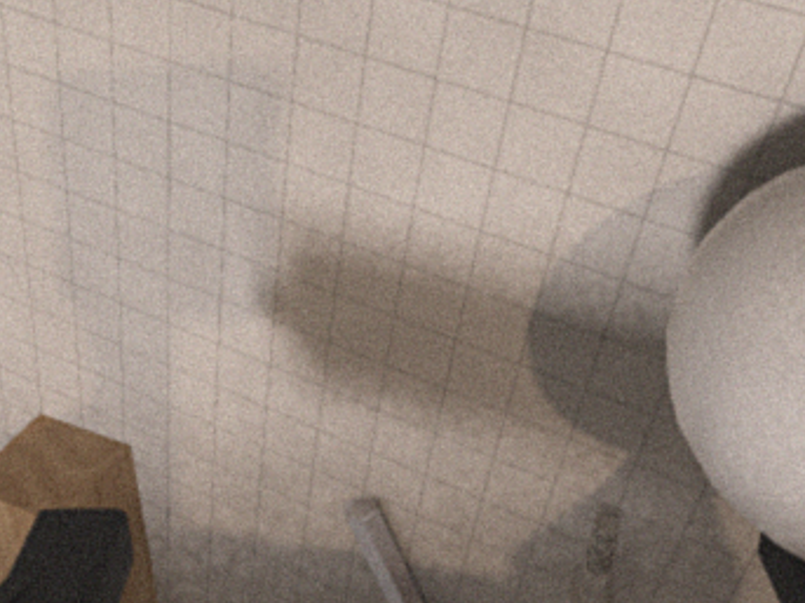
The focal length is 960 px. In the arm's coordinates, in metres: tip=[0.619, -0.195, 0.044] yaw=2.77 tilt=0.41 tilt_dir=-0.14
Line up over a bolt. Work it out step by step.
Bolt: at (594, 587)
Where the gripper would land: (533, 345)
Gap right in the image ≈ 0.015 m
Gap up in the image ≈ -0.040 m
Image right, in the arm's axes = (cos(yaw), sin(yaw)) = (cos(2.77), sin(2.77)) = (-0.932, 0.363)
Image up, in the arm's axes = (-sin(yaw), cos(yaw)) = (-0.363, -0.932)
Move = gap right * image right + gap up * image up = 0.015 * (-0.932, 0.363) + (-0.040) * (-0.363, -0.932) = (0.001, 0.043) m
New position = tip + move = (0.619, -0.195) + (0.001, 0.043) = (0.620, -0.152) m
Distance to move = sqrt(0.001^2 + 0.043^2) = 0.043 m
Lined up to begin with (within 0.02 m)? 0.043 >= 0.02, so no
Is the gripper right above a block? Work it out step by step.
Block: at (69, 479)
Where the gripper would land: (533, 345)
Gap right in the image ≈ -0.086 m
Gap up in the image ≈ -0.050 m
Image right, in the arm's axes = (cos(yaw), sin(yaw)) = (cos(2.77), sin(2.77)) = (-0.932, 0.363)
Image up, in the arm's axes = (-sin(yaw), cos(yaw)) = (-0.363, -0.932)
Move = gap right * image right + gap up * image up = -0.086 * (-0.932, 0.363) + (-0.050) * (-0.363, -0.932) = (0.098, 0.015) m
New position = tip + move = (0.619, -0.195) + (0.098, 0.015) = (0.717, -0.180) m
Distance to move = sqrt(0.098^2 + 0.015^2) = 0.099 m
Lined up (within 0.02 m)? 0.099 >= 0.02, so no
